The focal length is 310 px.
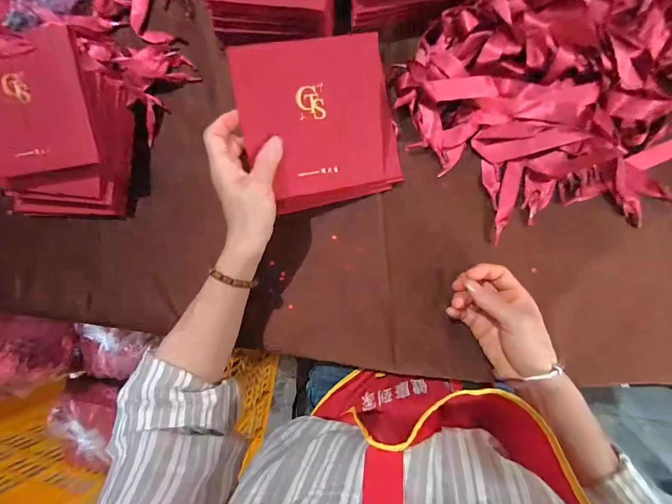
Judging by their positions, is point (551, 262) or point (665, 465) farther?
point (665, 465)

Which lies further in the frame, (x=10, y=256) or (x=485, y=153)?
(x=10, y=256)

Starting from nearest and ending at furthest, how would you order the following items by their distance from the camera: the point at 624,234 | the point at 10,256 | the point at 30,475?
the point at 624,234 < the point at 10,256 < the point at 30,475

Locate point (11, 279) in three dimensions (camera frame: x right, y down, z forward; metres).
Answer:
(-0.600, 0.050, 0.579)

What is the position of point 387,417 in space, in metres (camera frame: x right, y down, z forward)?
(0.060, 0.194, 0.366)

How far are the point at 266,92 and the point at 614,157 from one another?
356mm

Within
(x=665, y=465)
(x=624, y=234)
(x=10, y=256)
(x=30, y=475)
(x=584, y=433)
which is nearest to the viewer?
(x=584, y=433)

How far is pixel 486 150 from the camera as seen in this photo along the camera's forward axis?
35.4cm

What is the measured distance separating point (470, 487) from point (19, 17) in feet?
2.31

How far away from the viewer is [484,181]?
1.167 ft

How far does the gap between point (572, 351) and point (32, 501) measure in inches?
40.13

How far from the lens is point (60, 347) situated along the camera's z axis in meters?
0.72

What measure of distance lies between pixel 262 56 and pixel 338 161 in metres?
0.12

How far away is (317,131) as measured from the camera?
12.57 inches

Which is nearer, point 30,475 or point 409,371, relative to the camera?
point 409,371

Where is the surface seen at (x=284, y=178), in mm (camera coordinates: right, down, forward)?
(-54, -76, 324)

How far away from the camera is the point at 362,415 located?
0.38 meters

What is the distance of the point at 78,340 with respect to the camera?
0.75m

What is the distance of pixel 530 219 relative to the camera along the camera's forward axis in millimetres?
345

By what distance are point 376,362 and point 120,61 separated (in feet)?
1.61

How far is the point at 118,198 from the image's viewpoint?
388mm

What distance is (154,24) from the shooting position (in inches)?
17.33

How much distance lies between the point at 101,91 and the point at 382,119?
32.3 cm
